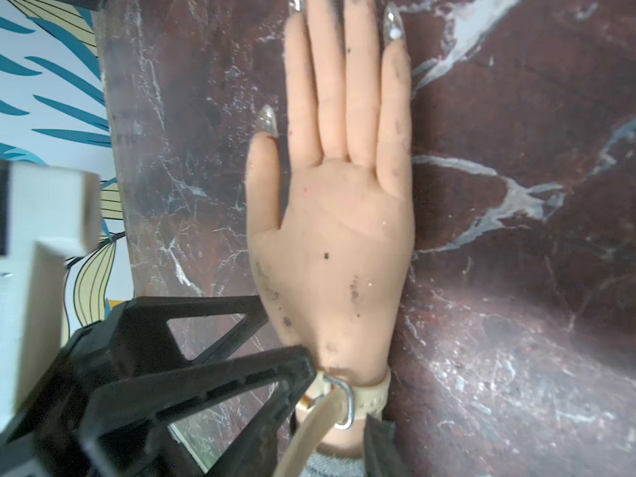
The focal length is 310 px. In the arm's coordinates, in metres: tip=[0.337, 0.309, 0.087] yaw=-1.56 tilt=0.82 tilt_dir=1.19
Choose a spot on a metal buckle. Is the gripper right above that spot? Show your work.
Metal buckle: pixel (332, 380)
Going straight down, the gripper lands at: (429, 352)
Gap right in the image ≈ -0.024 m
Gap up in the image ≈ -0.007 m
Image right, in the arm's axes = (cos(yaw), sin(yaw)) = (cos(-1.56), sin(-1.56)) = (0.011, -1.000)
Image up, in the arm's axes = (-sin(yaw), cos(yaw)) = (1.000, 0.011)
Move = gap right × image right + gap up × image up = -0.024 × (0.011, -1.000) + (-0.007) × (1.000, 0.011) = (-0.007, 0.024) m
Goal = tip + move = (0.337, 0.309) + (-0.007, 0.024) = (0.330, 0.333) m
Length of the move = √((-0.007)² + 0.024²) = 0.025 m
Lined up (within 0.02 m)? 0.025 ≥ 0.02, so no
